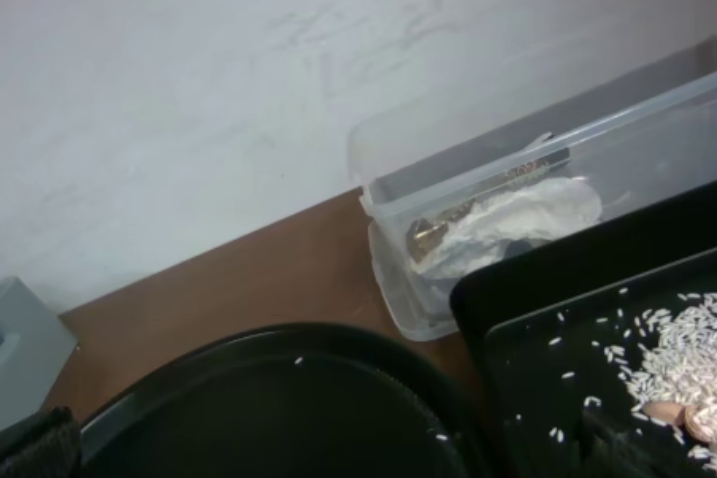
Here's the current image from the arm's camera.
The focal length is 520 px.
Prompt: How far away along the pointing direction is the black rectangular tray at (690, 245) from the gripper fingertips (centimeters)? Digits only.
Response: 21.5

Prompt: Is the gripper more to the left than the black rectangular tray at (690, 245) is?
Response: Yes

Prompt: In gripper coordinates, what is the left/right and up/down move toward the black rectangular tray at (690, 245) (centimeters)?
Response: 22.6 right, 5.9 down

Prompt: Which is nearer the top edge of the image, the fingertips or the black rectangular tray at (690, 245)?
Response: The black rectangular tray at (690, 245)

